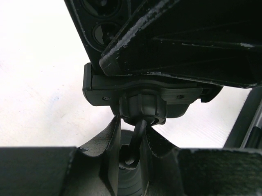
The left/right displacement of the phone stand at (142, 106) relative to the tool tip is 9 mm right.
